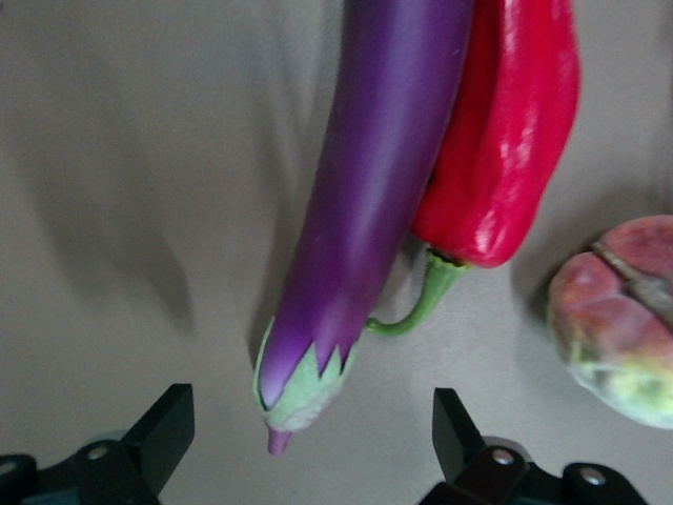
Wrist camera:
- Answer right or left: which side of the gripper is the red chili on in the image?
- Right.
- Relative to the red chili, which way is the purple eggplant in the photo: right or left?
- Left.
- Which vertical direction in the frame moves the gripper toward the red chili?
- Up.
